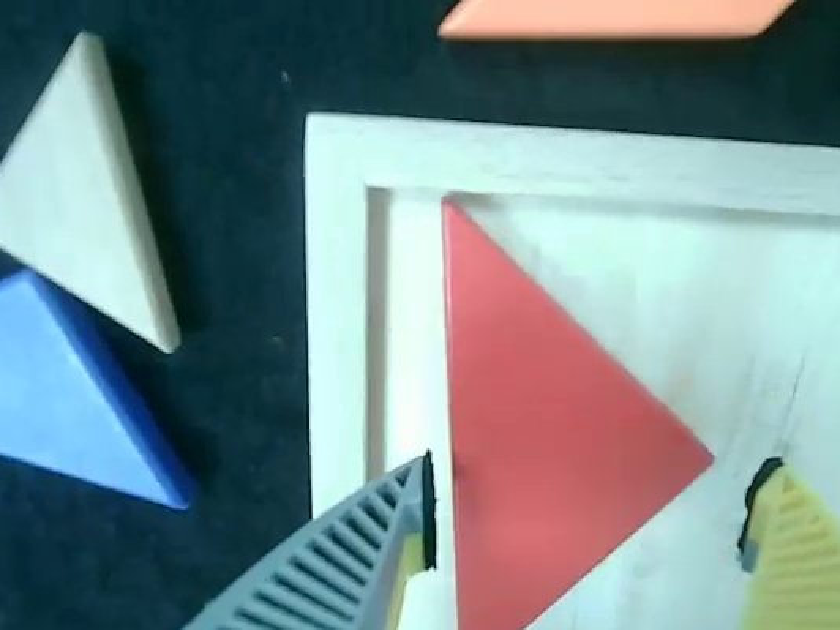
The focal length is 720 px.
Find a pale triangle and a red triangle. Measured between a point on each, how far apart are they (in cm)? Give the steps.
Pale triangle: at (73, 190), depth ≈ 11.2 cm
Red triangle: at (539, 458), depth ≈ 12.9 cm
Offset across the image ≈ 8.6 cm
Depth offset = 12.9 - 11.2 = 1.7 cm
Distance = √(offset across the image² + depth offset²) = √(8.6² + 1.7²) = 8.8 cm
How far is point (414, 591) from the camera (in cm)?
14.7
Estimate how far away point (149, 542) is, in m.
0.141
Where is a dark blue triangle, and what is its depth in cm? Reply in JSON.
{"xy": [65, 397], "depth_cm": 12.2}
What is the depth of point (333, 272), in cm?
12.1
